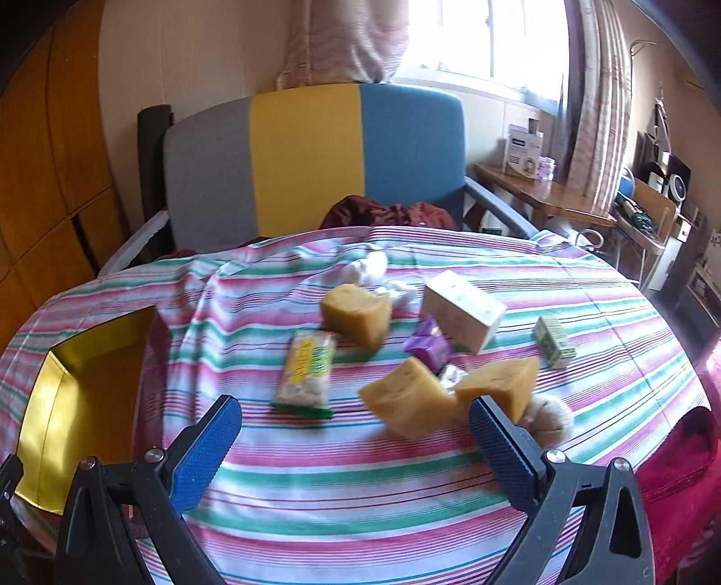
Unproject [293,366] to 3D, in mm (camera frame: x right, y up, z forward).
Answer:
(-61, -53, 271)

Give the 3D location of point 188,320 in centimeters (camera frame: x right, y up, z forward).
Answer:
(-23.6, -0.9, 34.4)

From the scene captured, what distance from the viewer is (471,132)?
1.004 meters

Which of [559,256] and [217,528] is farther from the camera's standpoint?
[559,256]

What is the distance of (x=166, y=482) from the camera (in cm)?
5.5

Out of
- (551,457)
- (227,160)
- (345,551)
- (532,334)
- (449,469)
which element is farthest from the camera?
(227,160)

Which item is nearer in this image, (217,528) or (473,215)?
(217,528)

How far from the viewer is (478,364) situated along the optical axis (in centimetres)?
29.9

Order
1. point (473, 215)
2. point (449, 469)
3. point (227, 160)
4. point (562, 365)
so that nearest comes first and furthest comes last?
1. point (449, 469)
2. point (562, 365)
3. point (227, 160)
4. point (473, 215)

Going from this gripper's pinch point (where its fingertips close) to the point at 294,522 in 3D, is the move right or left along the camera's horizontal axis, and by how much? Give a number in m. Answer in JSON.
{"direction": "left", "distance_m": 0.049}

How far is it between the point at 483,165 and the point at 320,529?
1401 millimetres

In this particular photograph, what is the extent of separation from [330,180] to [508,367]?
83.4cm

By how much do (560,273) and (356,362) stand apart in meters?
0.457

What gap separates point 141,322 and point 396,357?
0.348m

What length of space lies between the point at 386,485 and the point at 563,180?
65.29 inches

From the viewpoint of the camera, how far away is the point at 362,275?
37.6 cm

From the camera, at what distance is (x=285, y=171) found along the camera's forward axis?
0.821 meters

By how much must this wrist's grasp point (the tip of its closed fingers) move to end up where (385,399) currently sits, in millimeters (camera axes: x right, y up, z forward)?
(22, -28, 73)

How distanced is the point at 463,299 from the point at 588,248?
980 mm

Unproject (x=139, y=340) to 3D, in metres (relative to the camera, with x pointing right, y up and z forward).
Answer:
(-0.317, -0.039, 0.317)

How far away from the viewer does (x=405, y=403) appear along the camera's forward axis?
19.7cm

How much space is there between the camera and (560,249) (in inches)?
20.60

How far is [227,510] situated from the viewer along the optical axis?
0.169 m

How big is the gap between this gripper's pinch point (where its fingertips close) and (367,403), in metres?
0.089

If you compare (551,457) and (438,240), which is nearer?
(551,457)

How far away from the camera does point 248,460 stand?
211mm

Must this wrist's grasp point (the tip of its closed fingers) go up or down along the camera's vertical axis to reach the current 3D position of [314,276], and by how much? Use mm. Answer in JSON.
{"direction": "up", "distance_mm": 91}
